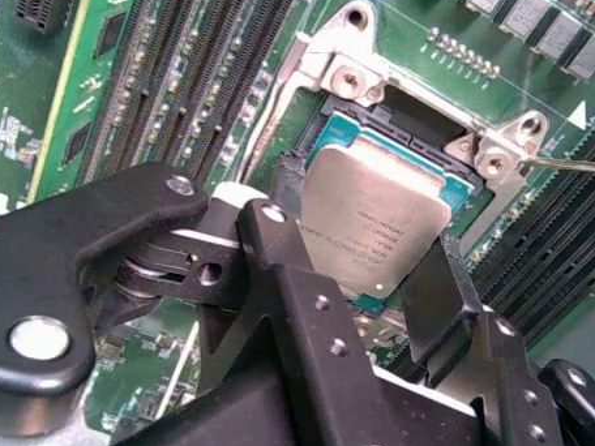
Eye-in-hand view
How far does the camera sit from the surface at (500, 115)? 5.5 inches.
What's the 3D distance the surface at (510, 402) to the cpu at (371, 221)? 2.8 inches.
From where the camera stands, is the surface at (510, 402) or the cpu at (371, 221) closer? The surface at (510, 402).
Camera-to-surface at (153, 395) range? 8.0 inches.
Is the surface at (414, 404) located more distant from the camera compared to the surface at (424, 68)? No.
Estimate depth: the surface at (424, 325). 5.2 inches.
